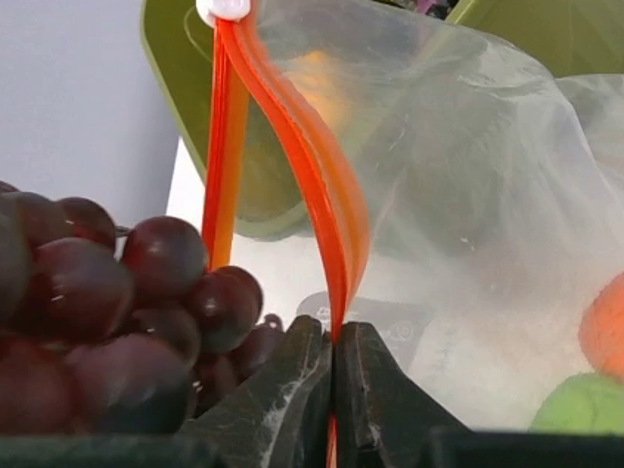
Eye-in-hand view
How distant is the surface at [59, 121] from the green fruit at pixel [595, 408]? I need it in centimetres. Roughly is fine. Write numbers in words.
Sixty-nine centimetres

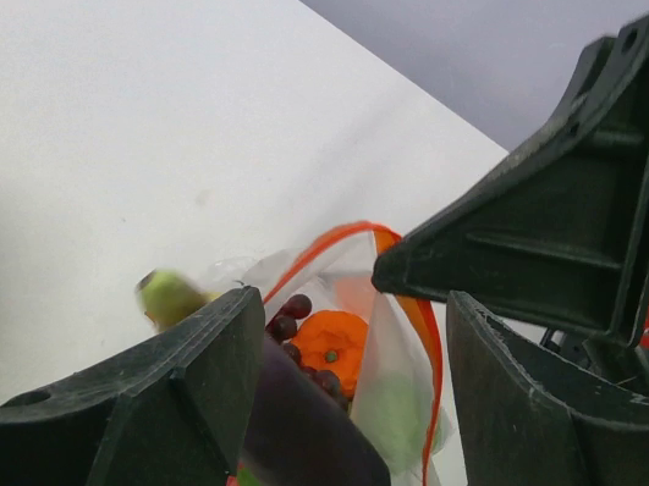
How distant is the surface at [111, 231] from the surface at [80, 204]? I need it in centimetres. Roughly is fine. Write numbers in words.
Four centimetres

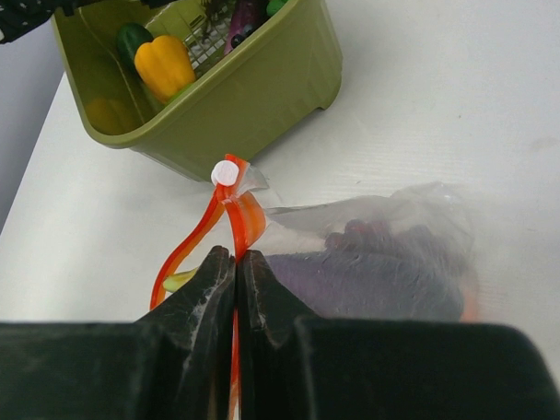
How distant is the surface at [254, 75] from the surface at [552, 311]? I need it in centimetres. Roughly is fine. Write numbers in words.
Thirty-one centimetres

